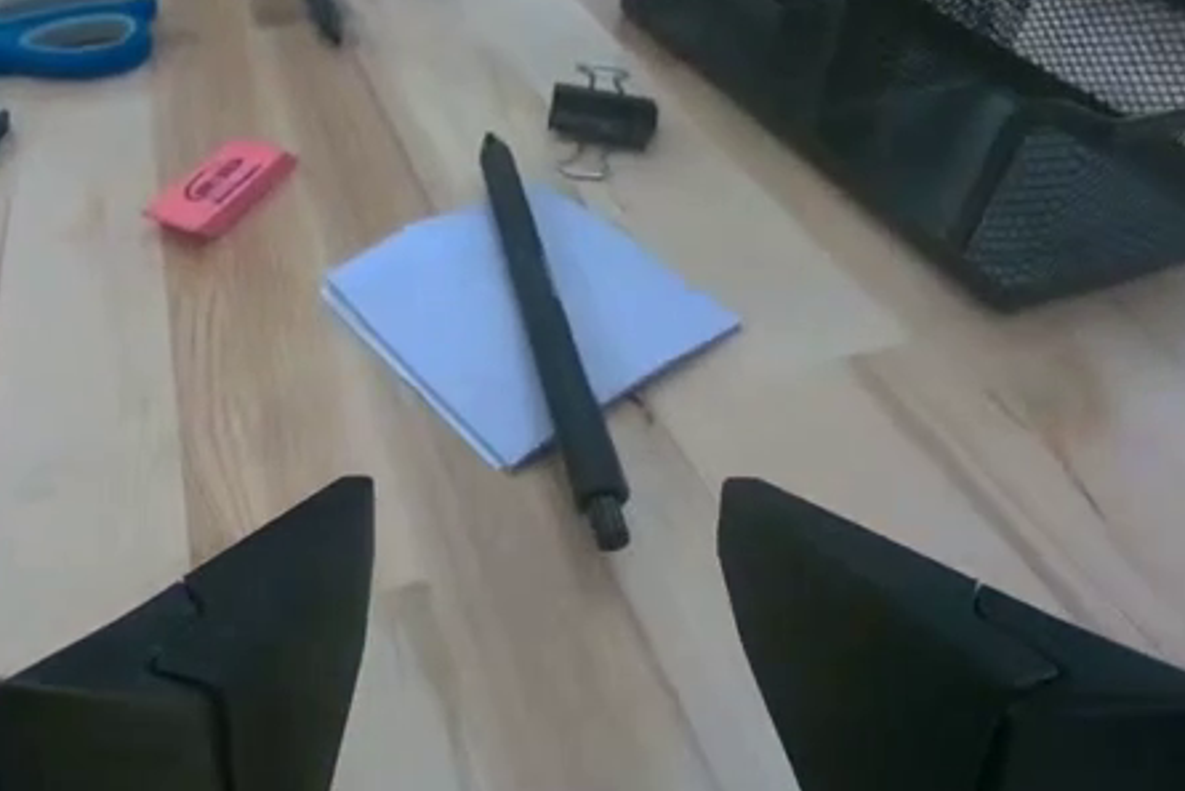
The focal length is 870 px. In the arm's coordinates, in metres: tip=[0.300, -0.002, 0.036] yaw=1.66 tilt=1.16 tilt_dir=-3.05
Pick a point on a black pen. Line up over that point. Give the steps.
Black pen: at (549, 339)
Spot straight below the gripper: (525, 713)
Gap right in the image ≈ 0.008 m
Gap up in the image ≈ 0.077 m
Image right, in the arm's axes = (cos(yaw), sin(yaw)) = (cos(1.66), sin(1.66)) = (-0.089, 0.996)
Image up, in the arm's axes = (-sin(yaw), cos(yaw)) = (-0.996, -0.089)
Move = gap right × image right + gap up × image up = 0.008 × (-0.089, 0.996) + 0.077 × (-0.996, -0.089) = (-0.077, 0.001) m
Goal = tip + move = (0.300, -0.002) + (-0.077, 0.001) = (0.223, -0.001) m
Length of the move = √((-0.077)² + 0.001²) = 0.077 m
Lined up already (within 0.02 m)? 0.077 ≥ 0.02, so no
